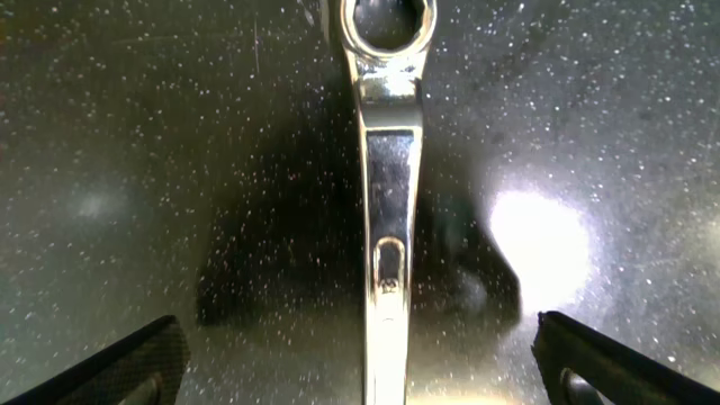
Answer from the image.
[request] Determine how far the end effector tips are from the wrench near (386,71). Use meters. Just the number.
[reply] 0.068
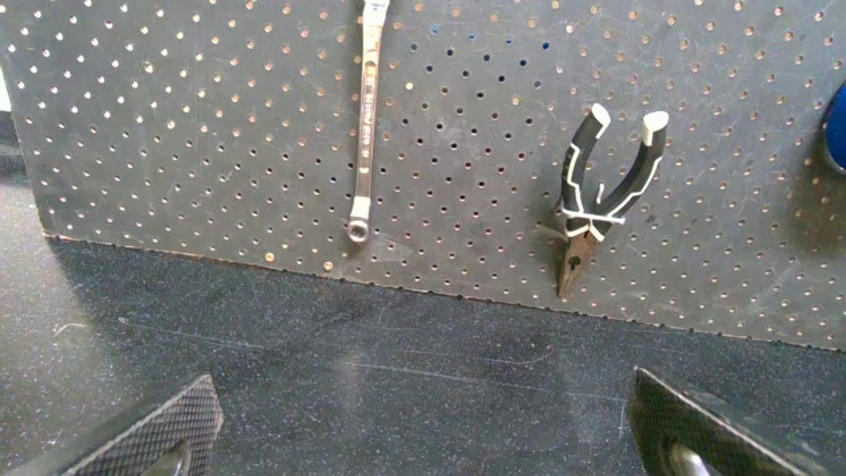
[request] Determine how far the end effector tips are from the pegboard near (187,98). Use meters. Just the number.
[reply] 0.318
